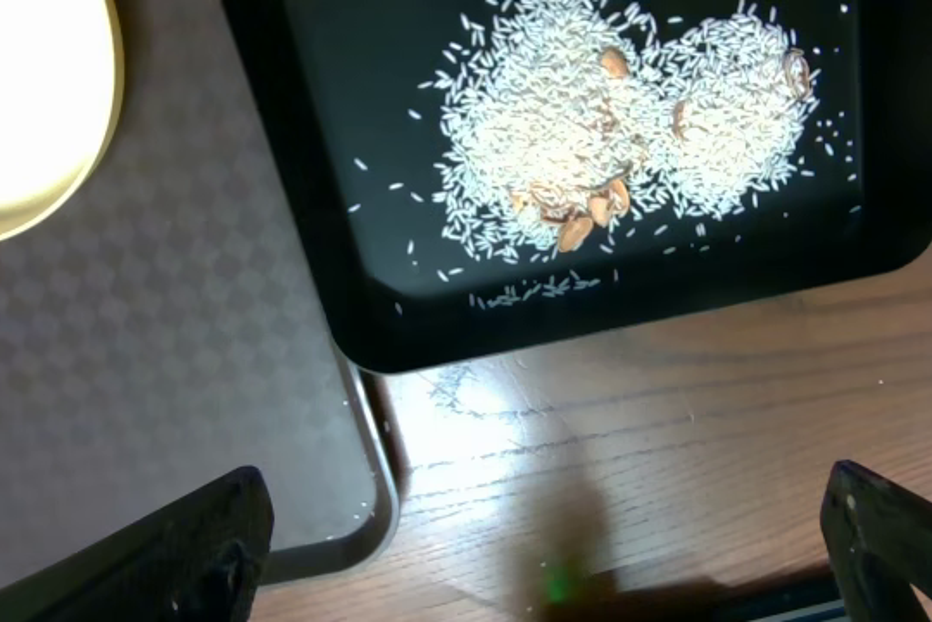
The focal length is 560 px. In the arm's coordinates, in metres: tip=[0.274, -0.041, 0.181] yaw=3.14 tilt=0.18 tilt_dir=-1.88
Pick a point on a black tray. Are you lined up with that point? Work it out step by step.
Black tray: at (339, 54)
Where the gripper would land: (515, 281)
Gap right in the image ≈ -0.078 m
Gap up in the image ≈ 0.104 m
Image right, in the arm's axes = (cos(yaw), sin(yaw)) = (cos(3.14), sin(3.14)) = (-1.000, 0.002)
Image up, in the arm's axes = (-sin(yaw), cos(yaw)) = (-0.002, -1.000)
Move = gap right × image right + gap up × image up = -0.078 × (-1.000, 0.002) + 0.104 × (-0.002, -1.000) = (0.078, -0.104) m
Goal = tip + move = (0.274, -0.041) + (0.078, -0.104) = (0.352, -0.145) m
Distance to move = √(0.078² + (-0.104)²) = 0.130 m
Lined up (within 0.02 m)? 0.130 ≥ 0.02, so no
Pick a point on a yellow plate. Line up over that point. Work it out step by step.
Yellow plate: at (54, 37)
Where the gripper would land: (515, 281)
Gap right in the image ≈ -0.195 m
Gap up in the image ≈ 0.109 m
Image right, in the arm's axes = (cos(yaw), sin(yaw)) = (cos(3.14), sin(3.14)) = (-1.000, 0.002)
Image up, in the arm's axes = (-sin(yaw), cos(yaw)) = (-0.002, -1.000)
Move = gap right × image right + gap up × image up = -0.195 × (-1.000, 0.002) + 0.109 × (-0.002, -1.000) = (0.195, -0.109) m
Goal = tip + move = (0.274, -0.041) + (0.195, -0.109) = (0.469, -0.150) m
Distance to move = √(0.195² + (-0.109)²) = 0.223 m
Lined up before the move (within 0.02 m)? 0.223 ≥ 0.02, so no
